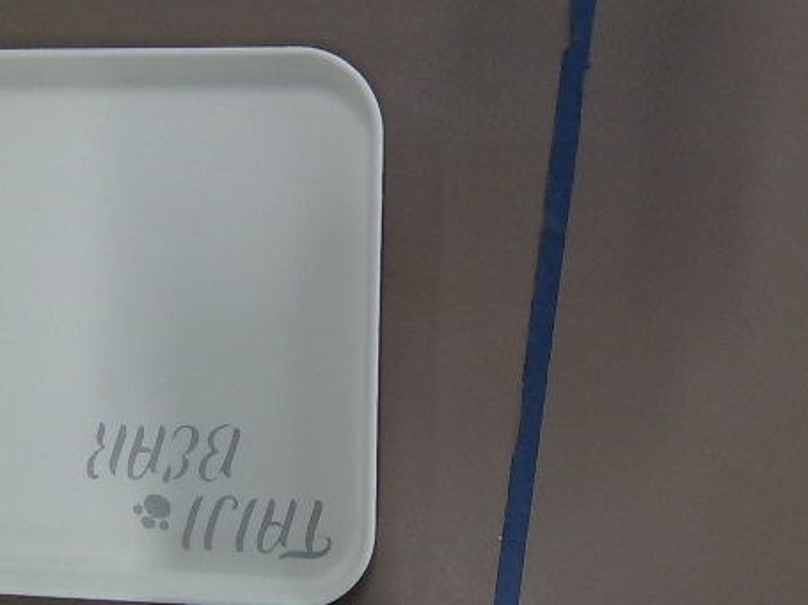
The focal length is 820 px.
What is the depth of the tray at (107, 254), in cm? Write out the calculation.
Physical span: about 22.7 cm
Opposite edges: (107, 50), (107, 597)
Span in pixels = 597 - 50 = 547 px
Distance from the camera = focal length * physical span / span in pixels = 820 * 22.7 / 547 = 34.0 cm
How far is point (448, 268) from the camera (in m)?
0.333
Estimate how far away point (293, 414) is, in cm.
34.2
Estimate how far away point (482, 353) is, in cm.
33.4
